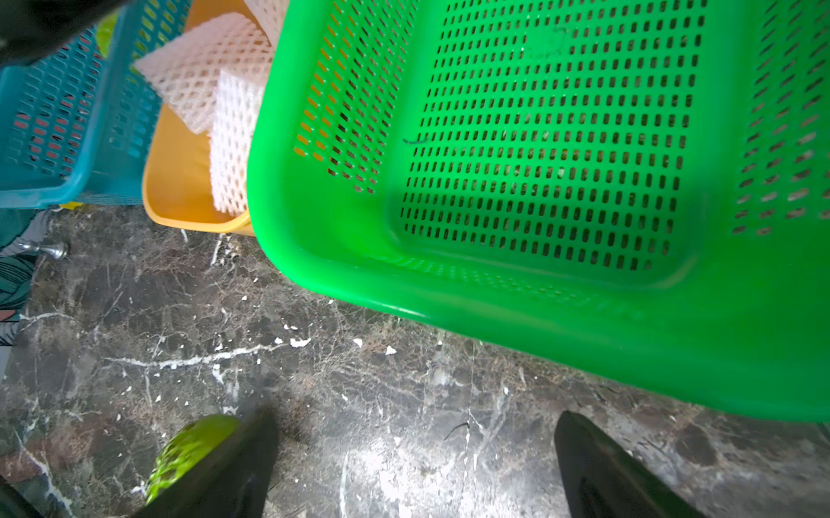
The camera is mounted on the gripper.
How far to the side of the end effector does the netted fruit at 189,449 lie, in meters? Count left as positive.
+0.156
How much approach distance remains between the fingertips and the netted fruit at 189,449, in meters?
0.064
